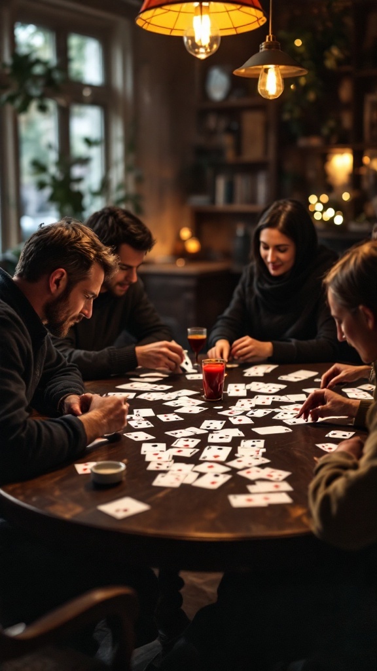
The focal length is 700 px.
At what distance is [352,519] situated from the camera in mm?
1259

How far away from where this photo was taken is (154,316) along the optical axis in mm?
3121

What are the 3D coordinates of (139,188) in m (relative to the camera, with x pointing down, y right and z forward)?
(-1.27, -0.42, 6.00)

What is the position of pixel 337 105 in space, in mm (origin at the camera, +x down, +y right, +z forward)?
(-1871, 1215, 5684)

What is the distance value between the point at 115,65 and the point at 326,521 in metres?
5.32

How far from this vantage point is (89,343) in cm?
296

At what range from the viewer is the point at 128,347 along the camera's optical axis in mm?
2654

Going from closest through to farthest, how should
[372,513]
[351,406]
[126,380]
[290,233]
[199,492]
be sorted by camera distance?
[372,513], [199,492], [351,406], [126,380], [290,233]

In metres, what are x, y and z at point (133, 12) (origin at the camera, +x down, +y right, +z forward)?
(-2.66, -0.45, 5.74)

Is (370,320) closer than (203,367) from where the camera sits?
Yes

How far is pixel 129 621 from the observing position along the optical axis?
1.26m

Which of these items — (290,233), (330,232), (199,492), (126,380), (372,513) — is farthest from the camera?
(330,232)

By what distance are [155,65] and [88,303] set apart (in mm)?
4583

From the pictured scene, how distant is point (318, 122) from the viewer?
5742 millimetres

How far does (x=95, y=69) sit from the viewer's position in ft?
18.9

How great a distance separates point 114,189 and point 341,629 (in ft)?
16.0

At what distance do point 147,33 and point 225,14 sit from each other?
4016 mm

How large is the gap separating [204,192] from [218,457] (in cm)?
502

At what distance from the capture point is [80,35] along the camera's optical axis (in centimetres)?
551

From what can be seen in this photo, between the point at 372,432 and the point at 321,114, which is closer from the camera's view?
the point at 372,432

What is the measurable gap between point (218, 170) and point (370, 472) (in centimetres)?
541

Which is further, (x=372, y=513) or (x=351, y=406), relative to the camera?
(x=351, y=406)

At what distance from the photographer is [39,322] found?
6.07 feet
